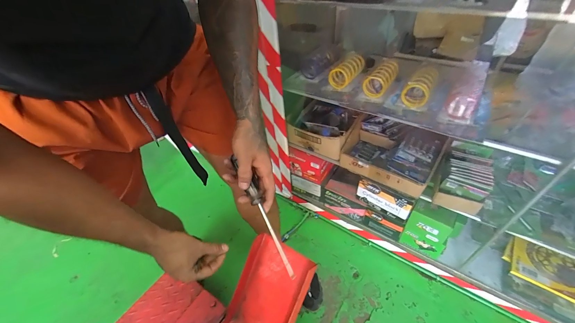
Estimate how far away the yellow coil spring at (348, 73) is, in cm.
70.3
